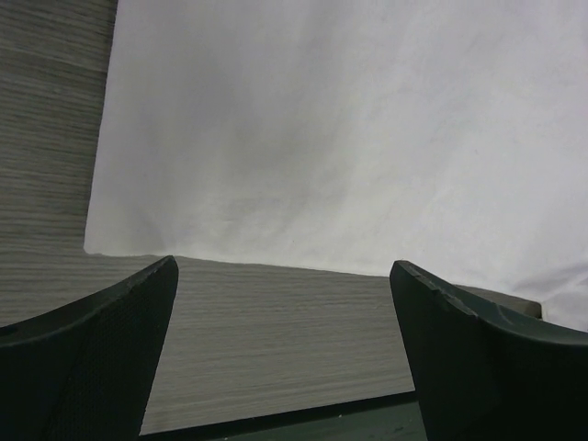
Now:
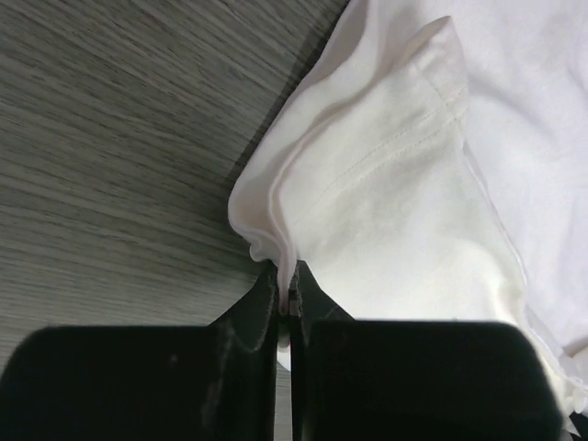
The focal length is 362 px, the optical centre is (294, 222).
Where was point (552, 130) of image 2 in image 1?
out of view
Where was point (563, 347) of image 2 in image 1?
out of view
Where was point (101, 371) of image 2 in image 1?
on the gripper
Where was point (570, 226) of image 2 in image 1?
out of view
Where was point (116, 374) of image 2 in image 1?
on the gripper
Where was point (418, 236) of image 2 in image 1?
out of view
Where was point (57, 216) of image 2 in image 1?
out of view
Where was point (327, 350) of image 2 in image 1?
on the gripper
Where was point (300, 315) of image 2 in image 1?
on the gripper
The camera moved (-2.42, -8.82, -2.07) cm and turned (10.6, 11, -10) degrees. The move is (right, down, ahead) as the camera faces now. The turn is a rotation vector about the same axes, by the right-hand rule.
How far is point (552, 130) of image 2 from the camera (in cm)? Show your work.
In image 1: out of view, so can't triangulate
Depth ≈ 18.4 cm
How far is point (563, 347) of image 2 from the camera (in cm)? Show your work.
In image 1: out of view, so can't triangulate
Depth ≈ 33.4 cm
